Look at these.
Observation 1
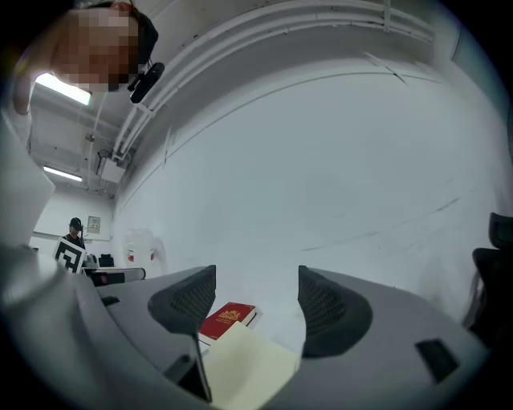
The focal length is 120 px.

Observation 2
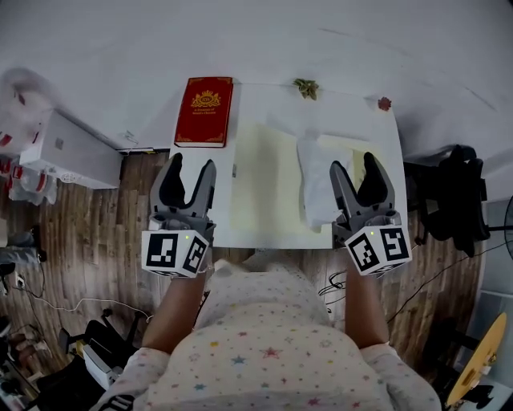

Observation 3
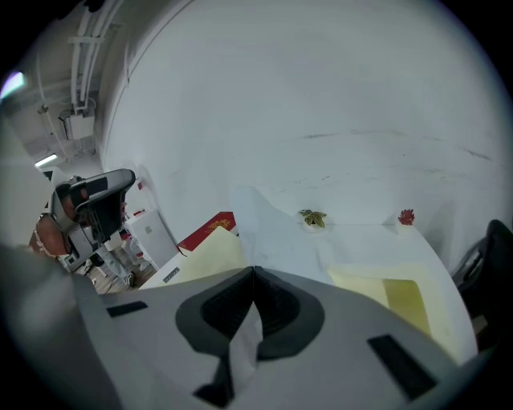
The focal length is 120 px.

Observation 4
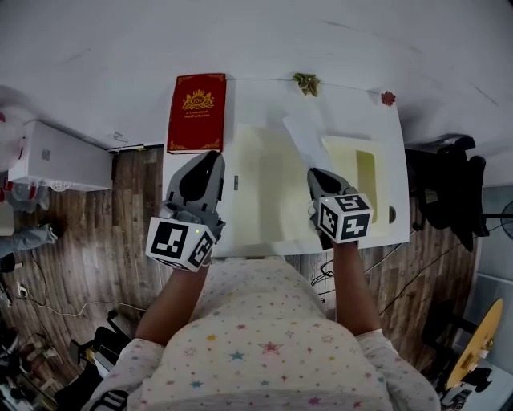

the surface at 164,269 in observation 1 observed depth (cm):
80.4
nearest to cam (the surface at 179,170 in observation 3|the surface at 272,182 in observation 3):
surface at 272,182 in observation 3
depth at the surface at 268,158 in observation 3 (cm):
39.6
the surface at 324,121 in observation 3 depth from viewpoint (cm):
28.3
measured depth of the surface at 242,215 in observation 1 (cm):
61.7
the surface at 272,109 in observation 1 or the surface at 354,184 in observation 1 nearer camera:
surface at 354,184 in observation 1
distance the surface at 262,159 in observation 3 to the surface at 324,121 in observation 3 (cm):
23.1
